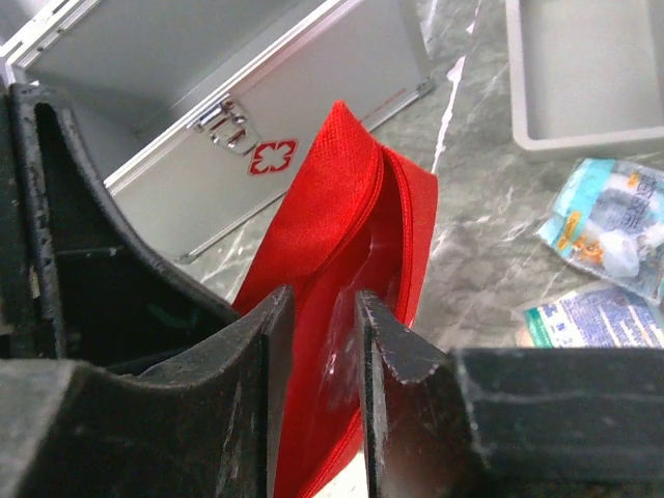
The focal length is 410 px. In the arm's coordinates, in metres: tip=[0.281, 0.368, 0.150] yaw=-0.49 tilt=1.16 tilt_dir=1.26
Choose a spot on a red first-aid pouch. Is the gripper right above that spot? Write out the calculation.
Red first-aid pouch: pixel (351, 228)
Where the gripper would land: (350, 297)
Error right in the image ≈ 0.012 m
Error up in the image ≈ 0.021 m
Image right, in the arm's axes = (cos(yaw), sin(yaw)) = (cos(-0.49), sin(-0.49)) = (0.882, -0.471)
Image up, in the arm's axes = (-sin(yaw), cos(yaw)) = (0.471, 0.882)
Move = error right · image right + error up · image up = 0.012 · (0.882, -0.471) + 0.021 · (0.471, 0.882) = (0.020, 0.013) m
Goal = tip + move = (0.281, 0.368) + (0.020, 0.013) = (0.301, 0.381) m
Distance to move = √(0.020² + 0.013²) = 0.024 m
Lined up (within 0.02 m)? 0.024 ≥ 0.02, so no
